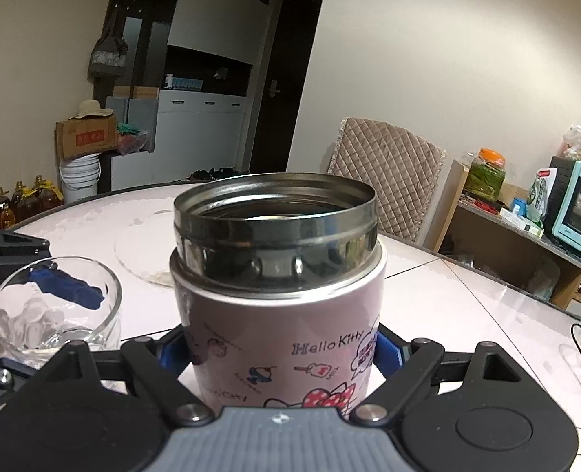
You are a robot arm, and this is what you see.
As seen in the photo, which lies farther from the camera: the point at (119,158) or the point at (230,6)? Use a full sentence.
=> Of the point at (119,158) and the point at (230,6), the camera is farther from the point at (230,6).
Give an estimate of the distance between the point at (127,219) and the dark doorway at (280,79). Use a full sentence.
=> The real-world distance between the point at (127,219) and the dark doorway at (280,79) is approximately 289 cm.
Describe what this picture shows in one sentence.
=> A black gripper holds a pink Hello Kitty cup with a shiny metal rim over a light-coloured table, with a clear glass bowl to the left and a quilted chair and shelves in the background.
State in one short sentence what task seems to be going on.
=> A gripper seems to be picking up or moving a cup on a table.
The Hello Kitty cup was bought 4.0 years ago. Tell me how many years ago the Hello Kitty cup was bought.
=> 4.0 years ago
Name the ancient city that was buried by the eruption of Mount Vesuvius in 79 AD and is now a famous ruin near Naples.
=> Pompeii
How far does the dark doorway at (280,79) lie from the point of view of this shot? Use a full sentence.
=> The depth of the dark doorway at (280,79) is 282 cm.
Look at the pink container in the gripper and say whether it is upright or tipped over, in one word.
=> Upright
